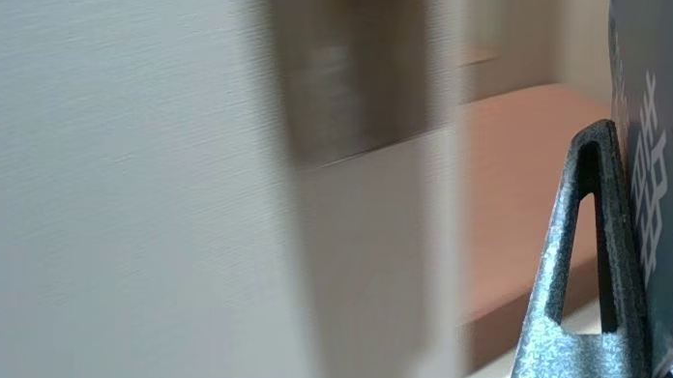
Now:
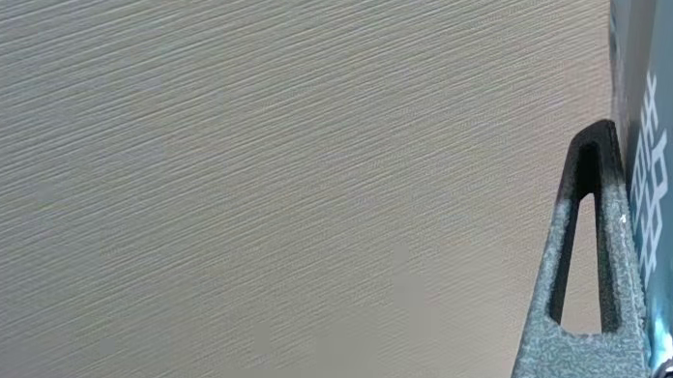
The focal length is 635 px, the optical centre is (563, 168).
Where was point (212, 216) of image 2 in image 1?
out of view
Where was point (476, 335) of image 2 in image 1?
[110, 351]
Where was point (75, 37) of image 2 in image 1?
out of view
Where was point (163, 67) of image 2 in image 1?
out of view
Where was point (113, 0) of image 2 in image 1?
out of view
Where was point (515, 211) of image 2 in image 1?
[152, 235]
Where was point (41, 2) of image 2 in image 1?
out of view
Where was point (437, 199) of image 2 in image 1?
[74, 218]
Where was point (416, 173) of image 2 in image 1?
[54, 194]
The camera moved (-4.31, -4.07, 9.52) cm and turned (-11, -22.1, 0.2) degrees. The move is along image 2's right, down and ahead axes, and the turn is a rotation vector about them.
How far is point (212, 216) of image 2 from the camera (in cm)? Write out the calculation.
Same point in image 1: out of view, so can't triangulate
Estimated depth ≈ 16.0 cm
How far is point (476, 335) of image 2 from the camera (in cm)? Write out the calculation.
Same point in image 1: (110, 351)
Lens distortion: small
Corrected for the turn = (110, 351) rotated by (11, 22.1, -0.2) degrees = (420, 206)
Disparity in y = 206 - 335 = -129 px
Pixels from centre = 206 - 168 = 38 px
Depth = (focal length × move down - pixels from centre × move ahead) / disparity = (635 × (-4.07) - 38 × 9.52) / (-129) = (-2584.45 - 361.76) / (-129) = -2946.21 / (-129) = 22.8 cm
